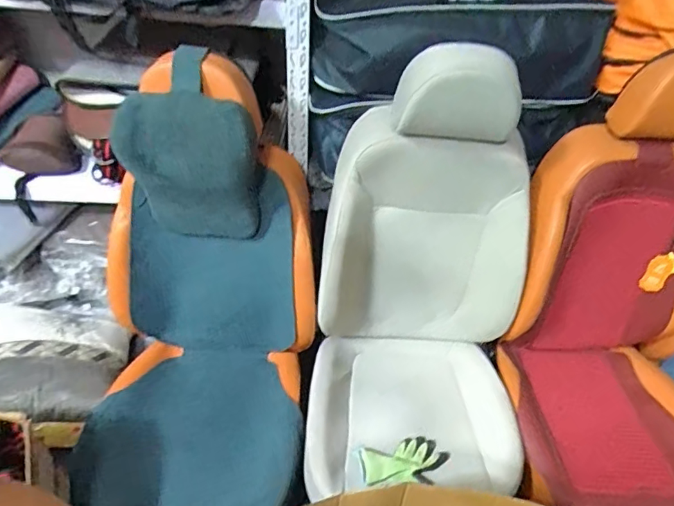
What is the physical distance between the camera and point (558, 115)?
1.12 metres

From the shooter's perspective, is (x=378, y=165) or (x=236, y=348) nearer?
(x=378, y=165)

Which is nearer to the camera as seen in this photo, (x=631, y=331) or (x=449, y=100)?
(x=449, y=100)

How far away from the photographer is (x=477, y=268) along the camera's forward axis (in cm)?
118.4

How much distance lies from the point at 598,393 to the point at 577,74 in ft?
2.66

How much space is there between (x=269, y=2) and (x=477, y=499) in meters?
1.06

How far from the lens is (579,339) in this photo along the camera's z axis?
4.355 ft

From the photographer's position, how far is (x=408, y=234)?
46.61 inches

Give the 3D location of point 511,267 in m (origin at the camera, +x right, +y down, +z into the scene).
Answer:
(0.425, 0.035, 1.150)

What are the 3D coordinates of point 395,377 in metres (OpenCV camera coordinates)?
(0.157, 0.332, 1.288)

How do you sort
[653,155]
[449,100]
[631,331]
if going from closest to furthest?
[449,100], [653,155], [631,331]

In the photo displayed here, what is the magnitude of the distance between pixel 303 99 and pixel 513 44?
1.564ft

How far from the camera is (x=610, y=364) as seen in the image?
4.333 feet

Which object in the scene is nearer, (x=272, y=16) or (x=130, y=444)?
(x=272, y=16)

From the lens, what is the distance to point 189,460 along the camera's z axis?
1236 millimetres

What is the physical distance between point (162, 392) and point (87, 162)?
0.64 meters

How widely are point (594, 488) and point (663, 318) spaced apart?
1.630ft

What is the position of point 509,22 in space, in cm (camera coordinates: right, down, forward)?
(36.9, -49.1, 100.1)

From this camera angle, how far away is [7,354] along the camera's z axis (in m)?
1.39

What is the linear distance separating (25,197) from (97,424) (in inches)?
25.91

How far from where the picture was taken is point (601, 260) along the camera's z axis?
3.982 ft

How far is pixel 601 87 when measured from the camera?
1100 millimetres

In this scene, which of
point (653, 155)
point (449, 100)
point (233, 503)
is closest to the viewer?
point (449, 100)
